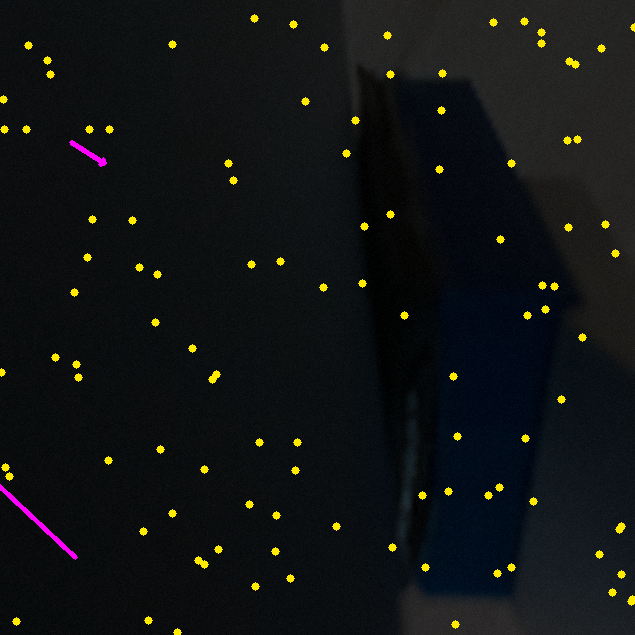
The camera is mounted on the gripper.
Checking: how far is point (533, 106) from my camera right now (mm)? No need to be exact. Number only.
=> 187
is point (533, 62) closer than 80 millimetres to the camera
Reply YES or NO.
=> NO
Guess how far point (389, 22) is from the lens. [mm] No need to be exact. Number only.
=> 176
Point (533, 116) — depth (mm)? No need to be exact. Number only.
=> 188
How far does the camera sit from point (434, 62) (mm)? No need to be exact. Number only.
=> 180
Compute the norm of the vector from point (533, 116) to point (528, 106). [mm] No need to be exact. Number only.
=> 3
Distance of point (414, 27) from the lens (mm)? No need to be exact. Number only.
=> 176
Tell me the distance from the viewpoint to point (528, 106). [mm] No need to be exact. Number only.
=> 187
